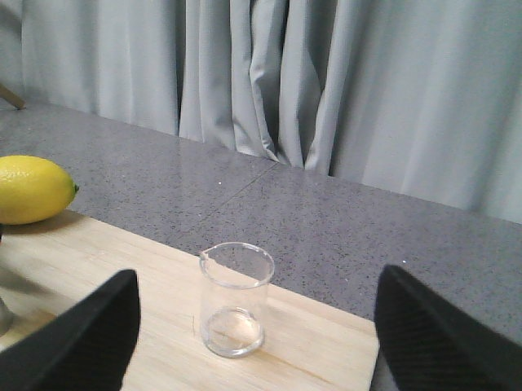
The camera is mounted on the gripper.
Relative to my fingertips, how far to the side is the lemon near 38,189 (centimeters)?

19.7 centimeters left

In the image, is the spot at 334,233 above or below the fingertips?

above

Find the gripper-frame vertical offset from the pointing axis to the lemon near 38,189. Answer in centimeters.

5.7 centimeters down

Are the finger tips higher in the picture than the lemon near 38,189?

no

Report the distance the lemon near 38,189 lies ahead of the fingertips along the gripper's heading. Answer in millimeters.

239 millimeters

